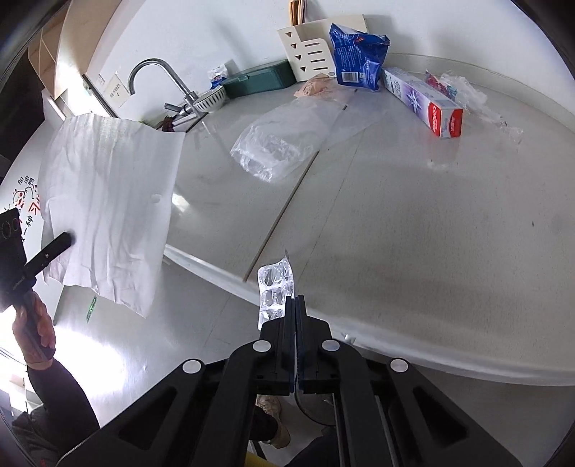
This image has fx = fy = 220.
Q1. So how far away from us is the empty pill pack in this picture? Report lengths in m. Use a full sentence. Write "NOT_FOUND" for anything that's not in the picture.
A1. The empty pill pack appears at a camera distance of 0.169 m.

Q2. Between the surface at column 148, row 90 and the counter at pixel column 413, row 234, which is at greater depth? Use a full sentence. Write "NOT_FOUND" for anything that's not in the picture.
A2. Of the surface at column 148, row 90 and the counter at pixel column 413, row 234, the camera is farther from the surface at column 148, row 90.

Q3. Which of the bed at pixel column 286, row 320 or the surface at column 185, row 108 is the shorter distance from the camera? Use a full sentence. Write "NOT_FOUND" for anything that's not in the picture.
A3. NOT_FOUND

